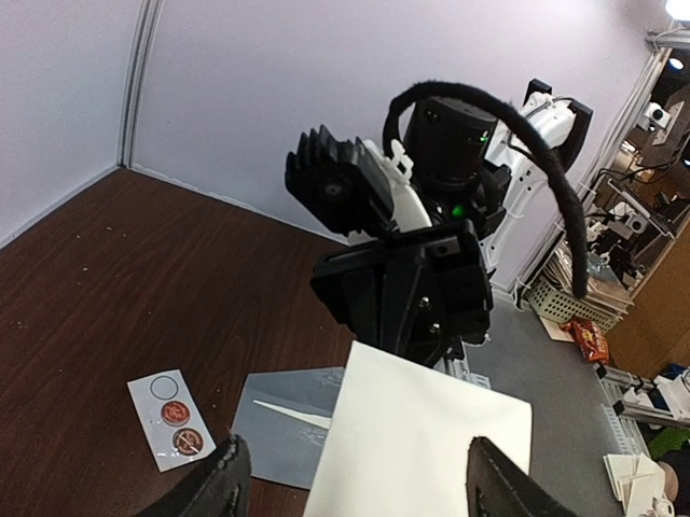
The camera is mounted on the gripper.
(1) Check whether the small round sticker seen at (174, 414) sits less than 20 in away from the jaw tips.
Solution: yes
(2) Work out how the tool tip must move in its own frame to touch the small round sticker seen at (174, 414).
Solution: left 7.8 in; down 7.7 in; forward 7.1 in
